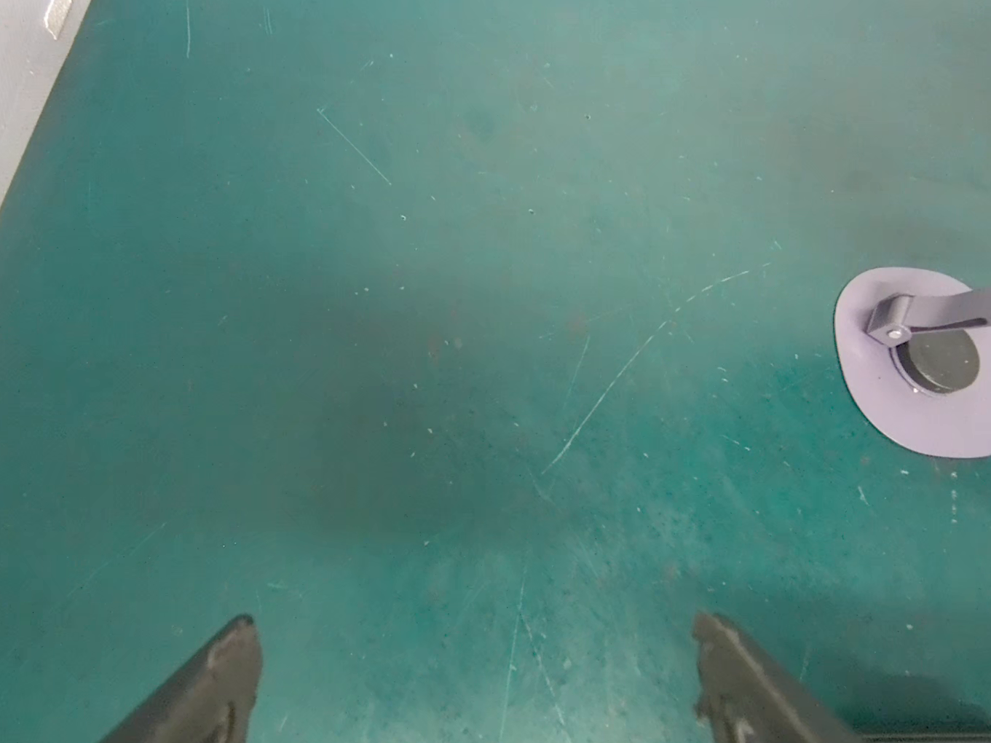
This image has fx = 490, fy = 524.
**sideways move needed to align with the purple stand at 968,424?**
Maybe 21.2 cm right.

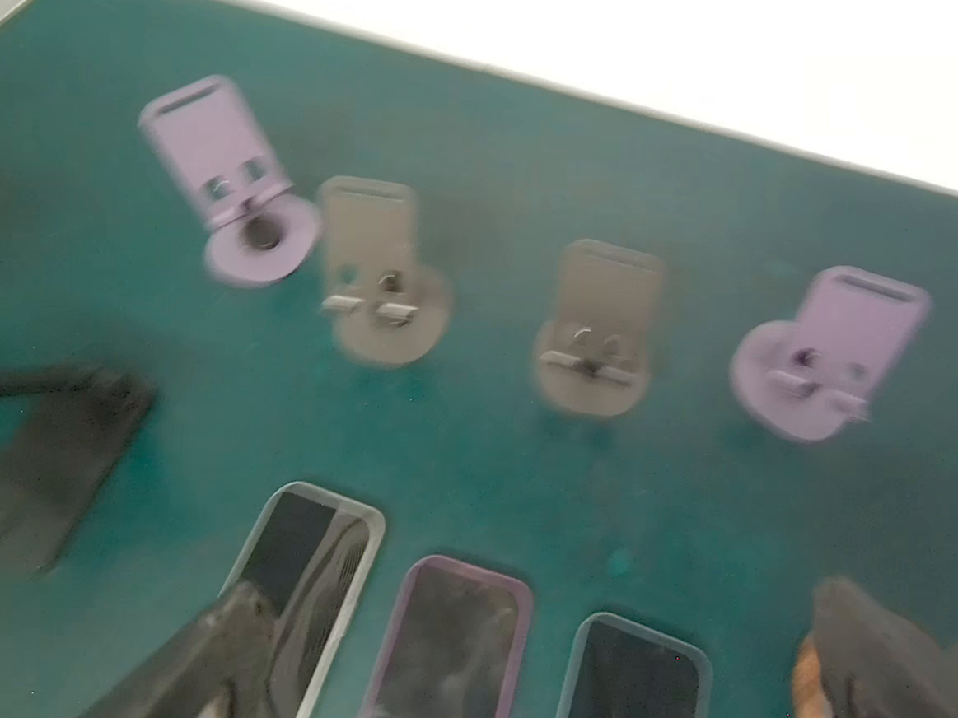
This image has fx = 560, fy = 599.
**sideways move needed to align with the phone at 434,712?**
Maybe 5.4 cm left.

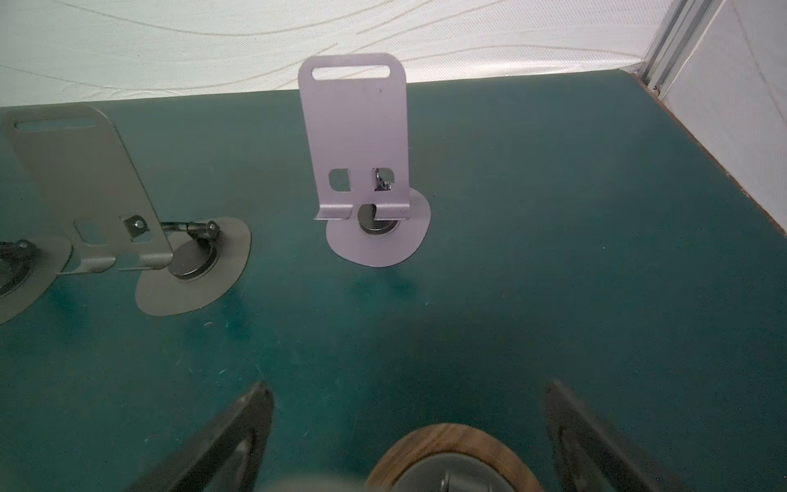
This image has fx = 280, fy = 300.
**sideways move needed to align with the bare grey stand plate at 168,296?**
Maybe 17.1 cm left.

